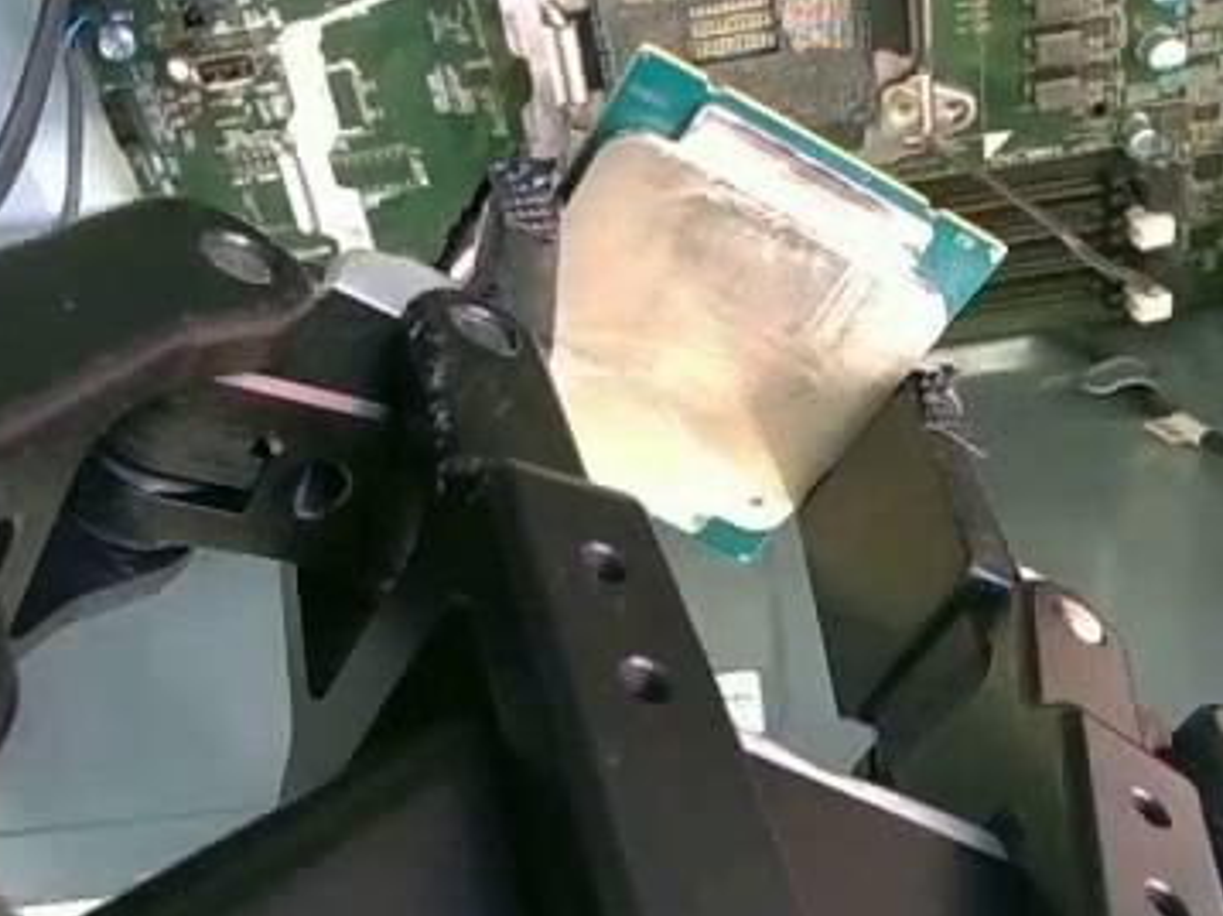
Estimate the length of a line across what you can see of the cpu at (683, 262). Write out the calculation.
Real size ≈ 4.3 cm
Opposite edges: (570, 167), (865, 417)
Size in pixels = √((865 − 570)² + (417 − 167)²) = 387 px
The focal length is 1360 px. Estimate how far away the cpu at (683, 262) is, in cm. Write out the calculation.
Distance = focal length × real size / size in pixels = 1360 × 4.3 / 387 = 15.1 cm
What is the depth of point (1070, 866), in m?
0.085
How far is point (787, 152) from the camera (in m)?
0.137
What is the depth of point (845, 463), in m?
0.153
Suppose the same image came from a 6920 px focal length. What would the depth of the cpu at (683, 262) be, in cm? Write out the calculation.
Distance = focal length × real size / size in pixels = 6920 × 4.3 / 387 = 76.9 cm
